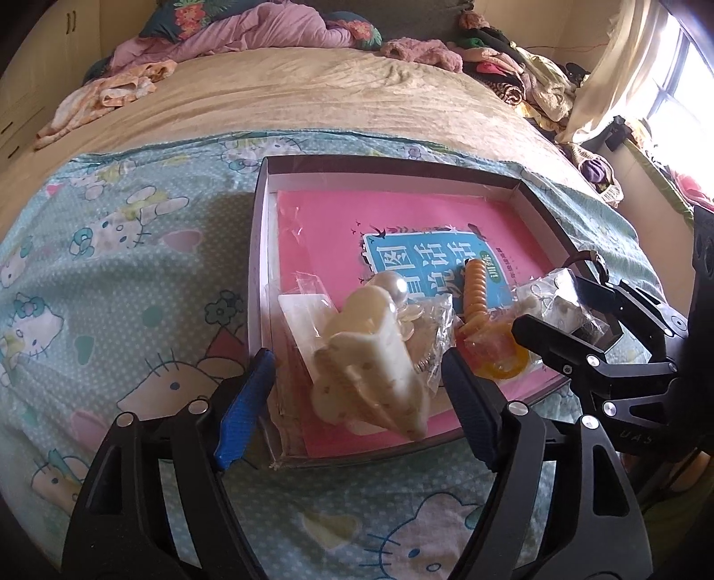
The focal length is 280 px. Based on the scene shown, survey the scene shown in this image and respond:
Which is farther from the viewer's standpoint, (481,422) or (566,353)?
(566,353)

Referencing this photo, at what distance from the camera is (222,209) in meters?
0.21

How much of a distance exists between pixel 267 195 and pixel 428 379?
0.615 feet

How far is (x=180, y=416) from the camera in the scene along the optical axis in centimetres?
6.4

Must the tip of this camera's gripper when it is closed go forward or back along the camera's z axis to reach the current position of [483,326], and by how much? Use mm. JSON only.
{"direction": "forward", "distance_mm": 28}

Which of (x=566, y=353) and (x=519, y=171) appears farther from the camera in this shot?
(x=519, y=171)

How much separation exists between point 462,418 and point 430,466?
0.07m

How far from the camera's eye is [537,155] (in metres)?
0.50

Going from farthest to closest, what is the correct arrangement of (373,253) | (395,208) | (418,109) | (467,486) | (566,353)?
(418,109), (395,208), (373,253), (467,486), (566,353)

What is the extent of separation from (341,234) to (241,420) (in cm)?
16.6

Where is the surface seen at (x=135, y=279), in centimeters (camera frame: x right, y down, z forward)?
(-16.2, -0.4, 15.4)

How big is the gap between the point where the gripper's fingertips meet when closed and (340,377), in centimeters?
1.9

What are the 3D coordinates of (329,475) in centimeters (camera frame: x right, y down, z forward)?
(-1.4, 10.0, 11.9)

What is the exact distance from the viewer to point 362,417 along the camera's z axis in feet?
0.37

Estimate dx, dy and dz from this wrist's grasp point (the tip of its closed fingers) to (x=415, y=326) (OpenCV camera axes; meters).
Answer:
(0.034, -0.011, 0.025)

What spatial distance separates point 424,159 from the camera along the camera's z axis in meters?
0.32

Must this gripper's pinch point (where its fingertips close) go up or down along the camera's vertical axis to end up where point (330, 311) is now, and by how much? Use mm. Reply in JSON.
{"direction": "up", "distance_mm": 20}

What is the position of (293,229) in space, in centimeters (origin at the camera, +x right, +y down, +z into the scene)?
(-5.0, -4.4, 21.1)

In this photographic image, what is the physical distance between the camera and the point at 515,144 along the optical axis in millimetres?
498

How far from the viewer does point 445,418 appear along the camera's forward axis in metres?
0.14

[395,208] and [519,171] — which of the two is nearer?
[395,208]

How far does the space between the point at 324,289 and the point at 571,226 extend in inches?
14.56

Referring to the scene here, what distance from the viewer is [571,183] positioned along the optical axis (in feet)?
1.49

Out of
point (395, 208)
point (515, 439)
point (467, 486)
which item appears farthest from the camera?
point (395, 208)

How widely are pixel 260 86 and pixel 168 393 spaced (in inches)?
22.70

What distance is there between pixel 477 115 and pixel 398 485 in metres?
0.77

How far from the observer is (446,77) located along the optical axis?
32.77 inches
